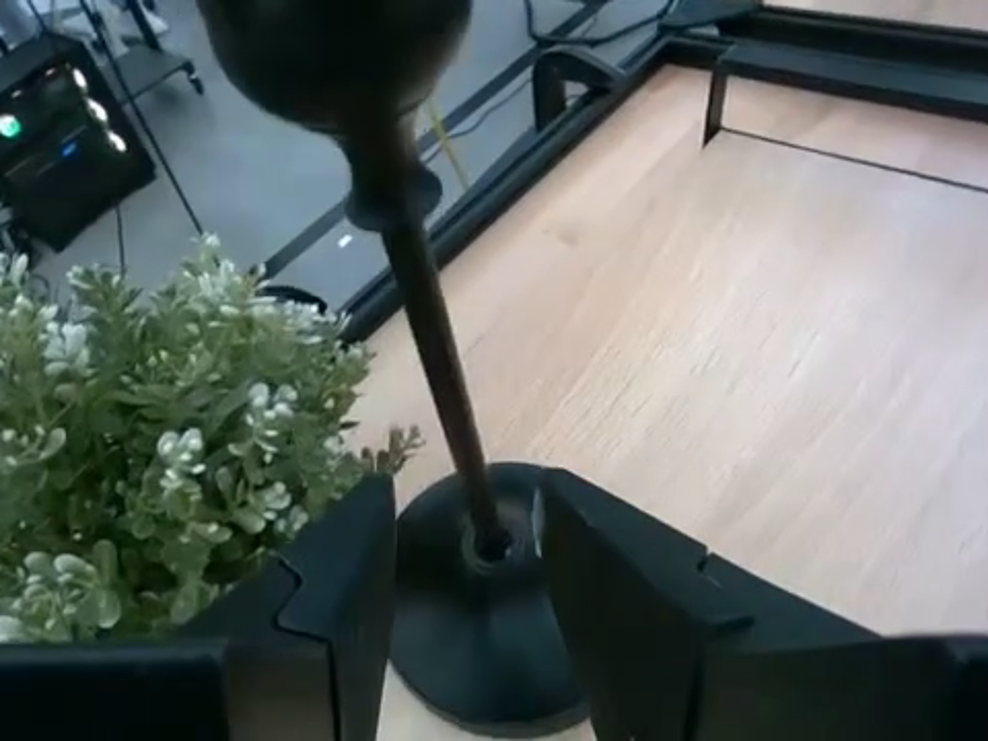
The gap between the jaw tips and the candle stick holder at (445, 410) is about 0.014 metres.
